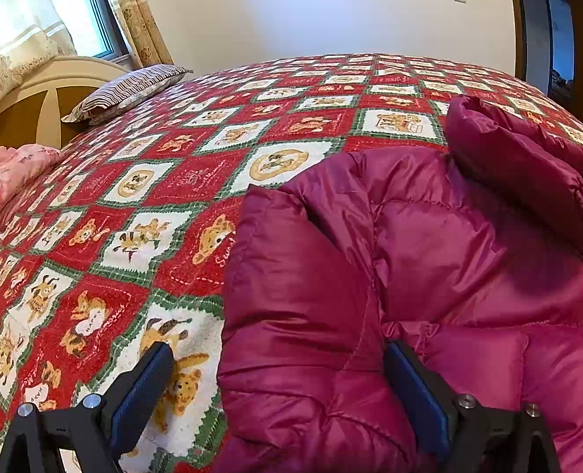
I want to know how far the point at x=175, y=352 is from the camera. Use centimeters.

~11.8 centimeters.

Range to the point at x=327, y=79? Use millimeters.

~493 millimeters.

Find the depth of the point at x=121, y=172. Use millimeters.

~328 millimeters.

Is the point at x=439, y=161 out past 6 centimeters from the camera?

Yes.

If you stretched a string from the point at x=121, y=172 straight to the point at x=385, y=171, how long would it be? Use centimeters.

~35.3 centimeters.

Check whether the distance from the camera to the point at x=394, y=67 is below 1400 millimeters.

Yes.

